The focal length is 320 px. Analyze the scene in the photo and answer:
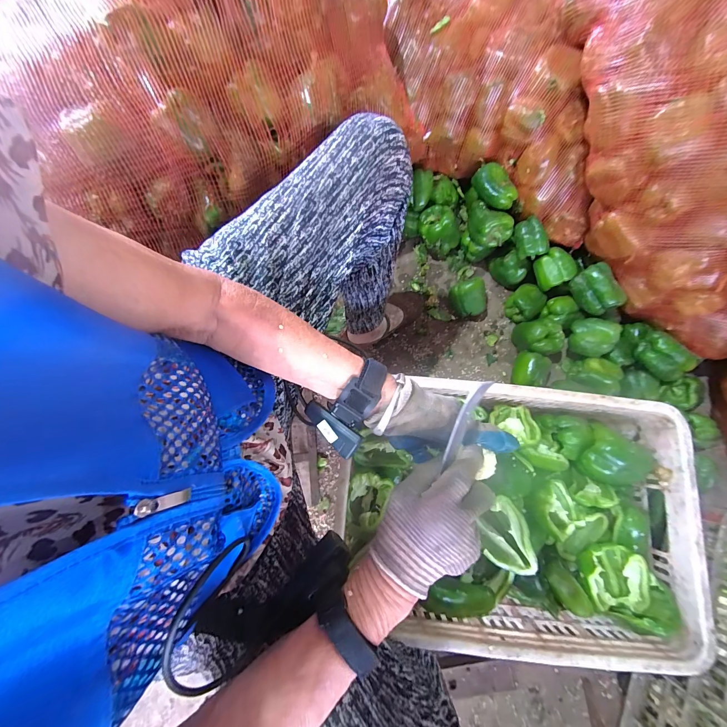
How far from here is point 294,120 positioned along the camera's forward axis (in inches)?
20.28

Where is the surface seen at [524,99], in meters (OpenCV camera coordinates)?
(0.323, -0.530, 0.646)

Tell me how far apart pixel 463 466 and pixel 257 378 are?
0.748 feet

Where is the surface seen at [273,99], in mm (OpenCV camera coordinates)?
(-142, -415, 505)

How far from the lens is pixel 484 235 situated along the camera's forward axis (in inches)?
28.94

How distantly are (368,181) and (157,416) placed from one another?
0.338 m

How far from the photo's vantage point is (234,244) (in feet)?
1.241

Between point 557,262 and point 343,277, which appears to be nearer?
point 343,277

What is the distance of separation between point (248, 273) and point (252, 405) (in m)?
0.159

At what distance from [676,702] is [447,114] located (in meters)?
1.139

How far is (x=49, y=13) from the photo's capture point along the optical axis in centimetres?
43.0

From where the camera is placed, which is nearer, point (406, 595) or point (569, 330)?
point (406, 595)

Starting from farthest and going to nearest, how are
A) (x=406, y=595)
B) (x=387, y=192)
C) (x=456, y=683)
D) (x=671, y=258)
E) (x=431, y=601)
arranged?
(x=671, y=258)
(x=456, y=683)
(x=431, y=601)
(x=387, y=192)
(x=406, y=595)

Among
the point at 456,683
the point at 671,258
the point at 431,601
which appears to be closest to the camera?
the point at 431,601

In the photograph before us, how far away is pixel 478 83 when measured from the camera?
680mm

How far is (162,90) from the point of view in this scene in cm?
43.8

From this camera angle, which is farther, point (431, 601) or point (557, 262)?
point (557, 262)

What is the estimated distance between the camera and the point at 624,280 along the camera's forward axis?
71.0 centimetres

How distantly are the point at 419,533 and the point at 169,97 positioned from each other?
0.621 m

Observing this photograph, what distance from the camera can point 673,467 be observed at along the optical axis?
48.6 centimetres

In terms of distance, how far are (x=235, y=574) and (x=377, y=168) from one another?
0.467m

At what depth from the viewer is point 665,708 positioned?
1.639 feet

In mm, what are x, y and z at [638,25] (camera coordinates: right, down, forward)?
(429, -526, 502)
